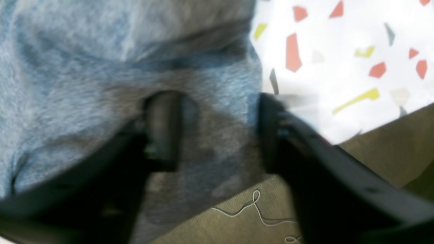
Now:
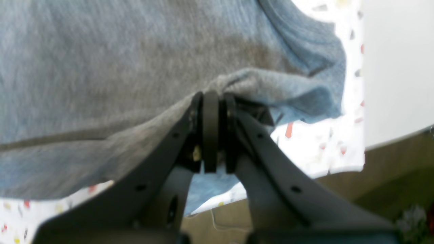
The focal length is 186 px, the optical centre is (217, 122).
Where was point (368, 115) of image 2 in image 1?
out of view
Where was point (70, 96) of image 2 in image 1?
out of view
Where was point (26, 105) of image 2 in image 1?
out of view
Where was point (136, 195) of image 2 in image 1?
on the gripper
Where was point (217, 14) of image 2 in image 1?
out of view
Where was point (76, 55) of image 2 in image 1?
out of view
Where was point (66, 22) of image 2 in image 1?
out of view
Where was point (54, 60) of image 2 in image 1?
out of view
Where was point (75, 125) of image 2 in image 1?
out of view
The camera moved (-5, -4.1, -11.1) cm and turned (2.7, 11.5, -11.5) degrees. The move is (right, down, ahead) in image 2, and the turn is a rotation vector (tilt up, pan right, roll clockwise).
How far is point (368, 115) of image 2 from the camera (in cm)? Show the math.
Match in image 1: out of view, so can't triangulate
Depth ~ 22.1 cm
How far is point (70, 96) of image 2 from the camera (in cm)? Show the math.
Match in image 1: out of view, so can't triangulate
Depth ~ 15.5 cm
